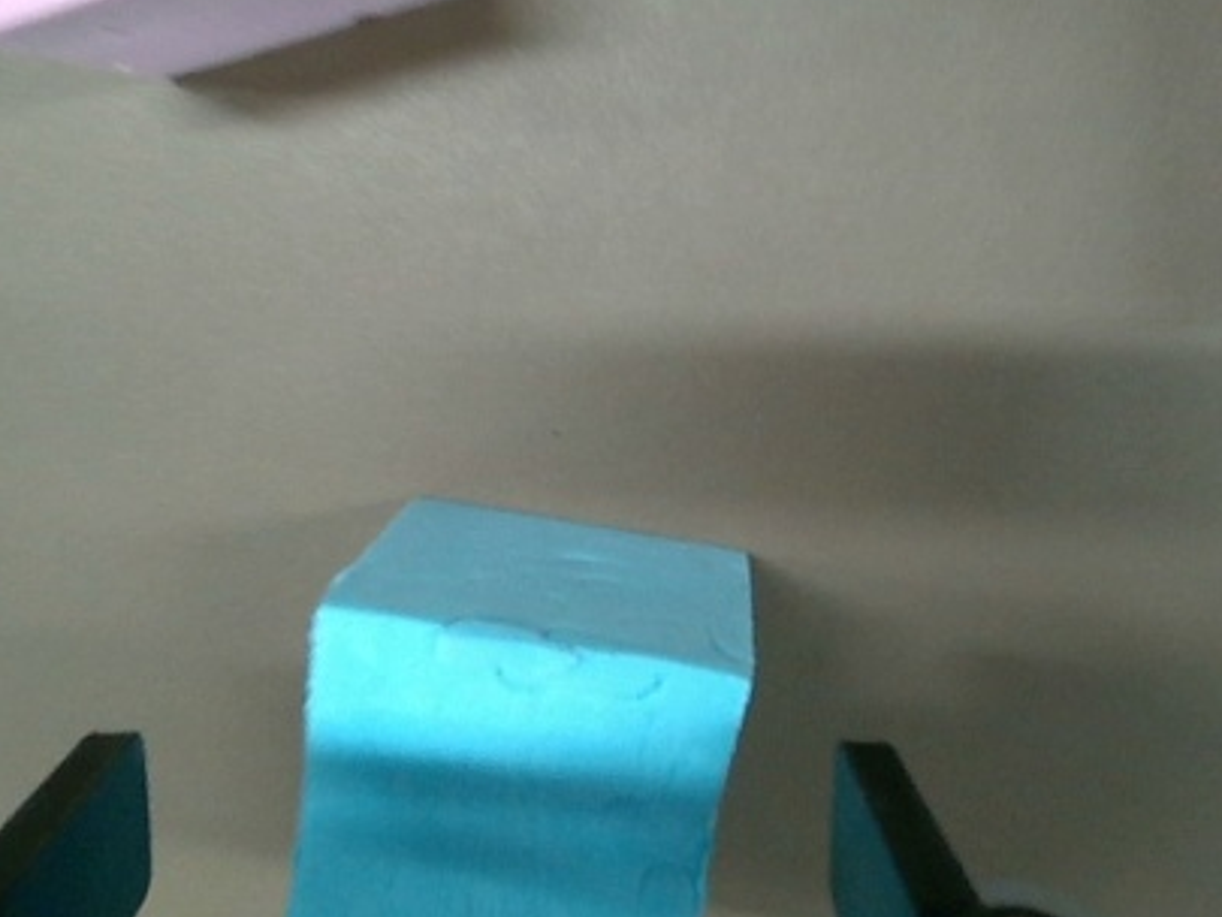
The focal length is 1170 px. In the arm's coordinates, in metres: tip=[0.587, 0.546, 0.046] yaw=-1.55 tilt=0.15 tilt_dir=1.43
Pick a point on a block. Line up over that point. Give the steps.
Block: at (526, 683)
Going straight down, the gripper lands at: (501, 766)
Offset right in the picture ≈ 0.003 m
Offset up in the picture ≈ 0.013 m
Picture right, in the arm's axes = (cos(yaw), sin(yaw)) = (cos(-1.55), sin(-1.55)) = (0.021, -1.000)
Picture up, in the arm's axes = (-sin(yaw), cos(yaw)) = (1.000, 0.021)
Move = offset right × picture right + offset up × picture up = 0.003 × (0.021, -1.000) + 0.013 × (1.000, 0.021) = (0.013, -0.003) m
Goal = tip + move = (0.587, 0.546) + (0.013, -0.003) = (0.600, 0.543) m
Length of the move = √(0.013² + (-0.003)²) = 0.013 m
Lined up to begin with (within 0.02 m)? 0.013 < 0.02, so yes
